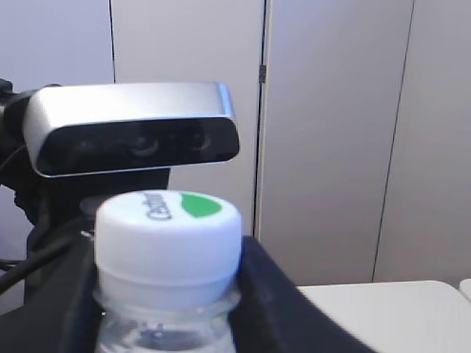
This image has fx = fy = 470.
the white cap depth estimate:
8.9 cm
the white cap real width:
3.0 cm
